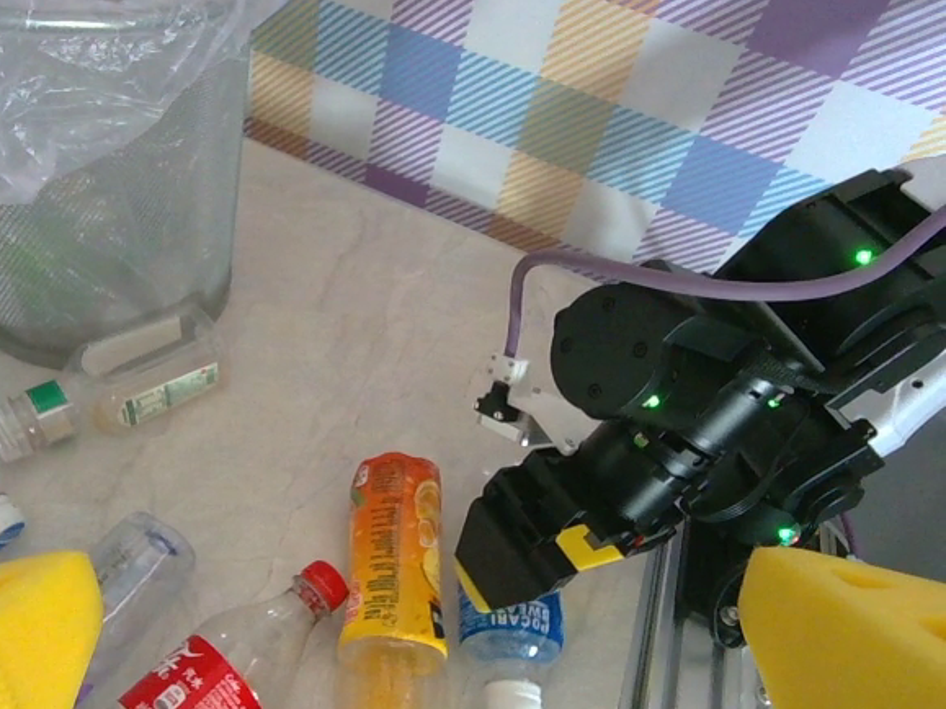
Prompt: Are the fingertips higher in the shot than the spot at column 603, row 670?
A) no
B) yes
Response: B

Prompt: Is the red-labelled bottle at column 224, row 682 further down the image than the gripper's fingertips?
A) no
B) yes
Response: B

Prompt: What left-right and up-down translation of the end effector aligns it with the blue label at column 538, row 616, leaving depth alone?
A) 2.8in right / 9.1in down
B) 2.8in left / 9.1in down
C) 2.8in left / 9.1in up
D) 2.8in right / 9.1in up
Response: A

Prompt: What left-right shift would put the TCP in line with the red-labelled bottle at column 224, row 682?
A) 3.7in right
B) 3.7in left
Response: B

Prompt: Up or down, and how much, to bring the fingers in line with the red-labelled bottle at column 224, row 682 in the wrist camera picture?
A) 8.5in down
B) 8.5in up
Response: A

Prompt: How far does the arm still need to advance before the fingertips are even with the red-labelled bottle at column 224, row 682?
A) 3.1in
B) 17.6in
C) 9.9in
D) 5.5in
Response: D

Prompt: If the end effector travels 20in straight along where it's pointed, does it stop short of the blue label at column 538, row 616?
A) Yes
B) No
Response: B

